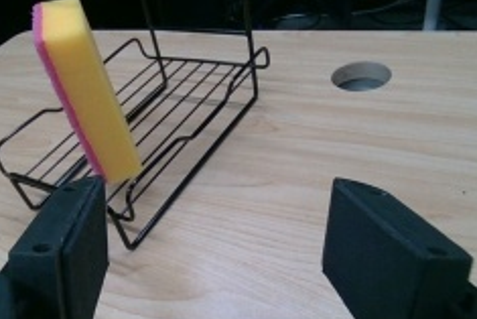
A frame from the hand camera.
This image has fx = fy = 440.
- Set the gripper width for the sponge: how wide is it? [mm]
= 29
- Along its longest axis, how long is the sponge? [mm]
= 122
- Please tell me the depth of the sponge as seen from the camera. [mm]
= 240
